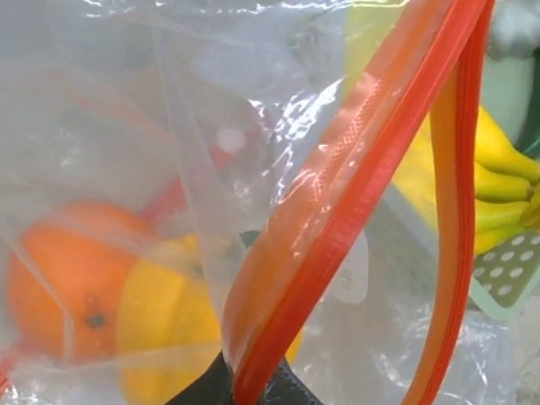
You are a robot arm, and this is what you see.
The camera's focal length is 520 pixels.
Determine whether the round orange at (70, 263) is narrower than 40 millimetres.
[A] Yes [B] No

[B]

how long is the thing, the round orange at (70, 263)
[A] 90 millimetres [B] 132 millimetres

[A]

